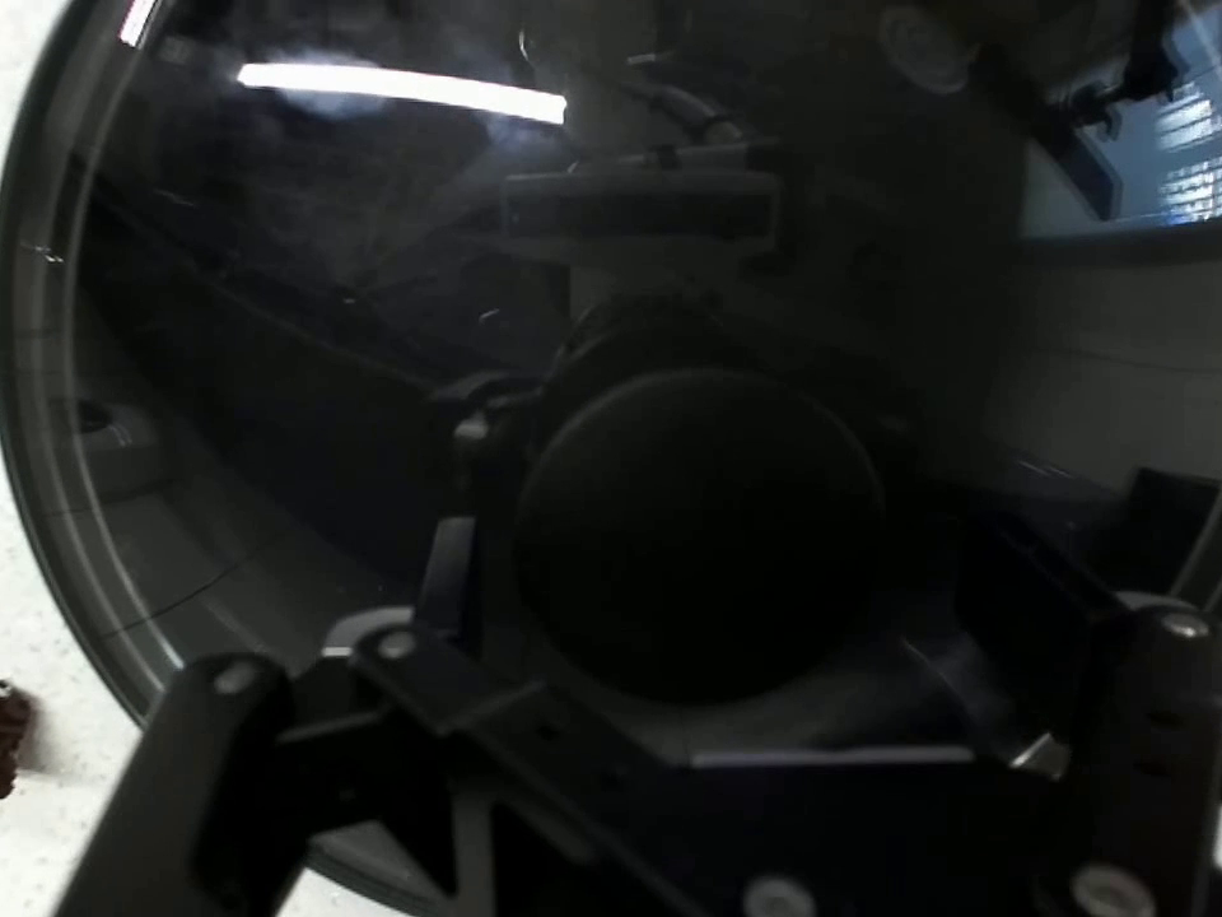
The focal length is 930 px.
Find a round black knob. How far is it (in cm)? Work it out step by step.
Position in the image: (699, 535)
Edges: (612, 681), (777, 382)
Size in the image = sqrt((777 - 612)^2 + (681 - 382)^2) = 342 px
Physical size ≈ 5.4 cm
Depth = focal length * physical size / size in the image = 930 * 5.4 / 342 = 14.7 cm
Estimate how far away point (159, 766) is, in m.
0.093
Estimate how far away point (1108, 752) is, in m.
0.086
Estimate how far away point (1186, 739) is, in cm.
8.8
